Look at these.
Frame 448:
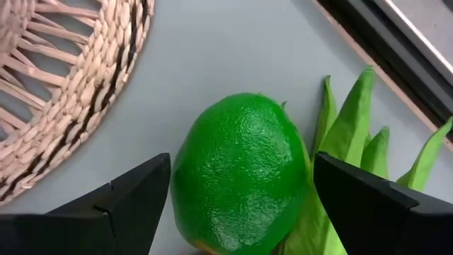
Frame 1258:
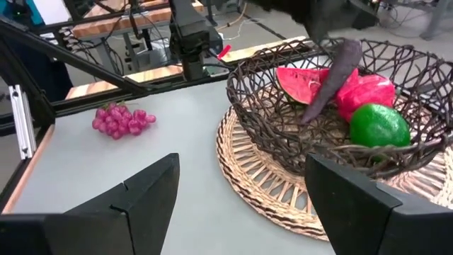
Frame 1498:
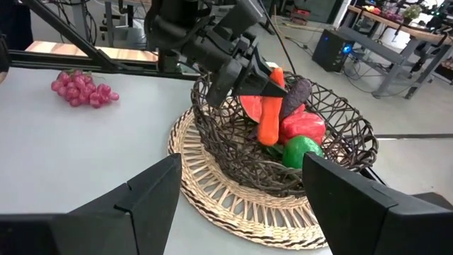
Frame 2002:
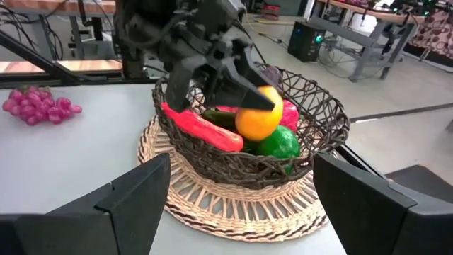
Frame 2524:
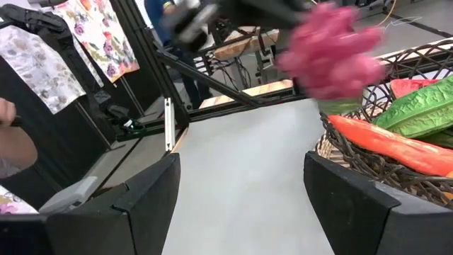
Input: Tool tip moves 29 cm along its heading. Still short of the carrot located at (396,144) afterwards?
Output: Nope.
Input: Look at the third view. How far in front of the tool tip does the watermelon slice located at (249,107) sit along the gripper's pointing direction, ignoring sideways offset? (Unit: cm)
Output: 35.3
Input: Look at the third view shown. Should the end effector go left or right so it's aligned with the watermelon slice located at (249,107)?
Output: right
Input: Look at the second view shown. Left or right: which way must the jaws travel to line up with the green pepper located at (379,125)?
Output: right
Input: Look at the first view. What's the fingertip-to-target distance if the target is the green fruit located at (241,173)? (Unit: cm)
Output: 0.9
